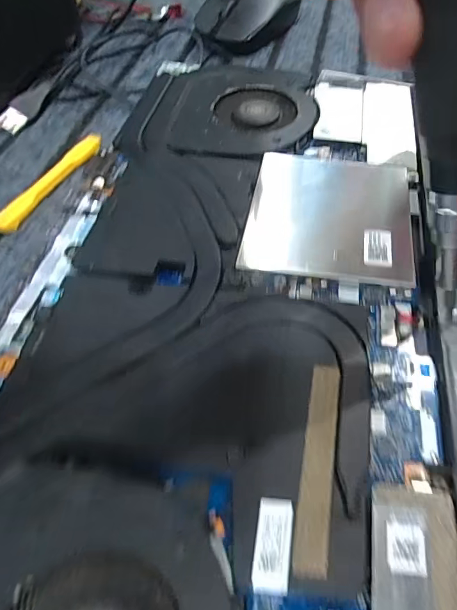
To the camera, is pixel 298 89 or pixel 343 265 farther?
pixel 298 89

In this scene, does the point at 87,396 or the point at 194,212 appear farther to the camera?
the point at 194,212

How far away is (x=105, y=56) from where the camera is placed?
0.334 m

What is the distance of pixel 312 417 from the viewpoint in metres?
0.141

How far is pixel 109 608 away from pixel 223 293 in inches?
3.95

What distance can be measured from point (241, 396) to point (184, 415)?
0.063ft

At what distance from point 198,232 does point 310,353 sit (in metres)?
0.077

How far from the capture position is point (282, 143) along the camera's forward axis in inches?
8.93

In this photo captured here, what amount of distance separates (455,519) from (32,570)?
0.117 meters

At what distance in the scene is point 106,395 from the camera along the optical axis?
15.5 cm

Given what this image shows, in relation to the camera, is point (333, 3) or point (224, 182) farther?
point (333, 3)

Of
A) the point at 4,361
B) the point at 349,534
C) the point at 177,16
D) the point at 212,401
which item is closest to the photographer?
the point at 349,534

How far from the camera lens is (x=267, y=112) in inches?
9.61

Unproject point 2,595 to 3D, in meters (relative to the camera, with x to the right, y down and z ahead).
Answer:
(-0.054, 0.072, 0.127)

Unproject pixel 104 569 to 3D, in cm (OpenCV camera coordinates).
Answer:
(-3.0, 6.9, 12.7)

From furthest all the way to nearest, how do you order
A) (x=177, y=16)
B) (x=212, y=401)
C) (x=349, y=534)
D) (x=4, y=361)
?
(x=177, y=16), (x=4, y=361), (x=212, y=401), (x=349, y=534)

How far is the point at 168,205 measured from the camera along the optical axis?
206 millimetres

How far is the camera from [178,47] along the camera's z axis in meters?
0.348

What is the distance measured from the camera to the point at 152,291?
17.9cm

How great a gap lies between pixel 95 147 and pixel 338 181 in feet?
0.485

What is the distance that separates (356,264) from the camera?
0.175 meters

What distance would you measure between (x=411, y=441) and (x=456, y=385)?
2.6 centimetres

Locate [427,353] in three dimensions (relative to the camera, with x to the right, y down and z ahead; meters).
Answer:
(0.077, 0.018, 0.154)
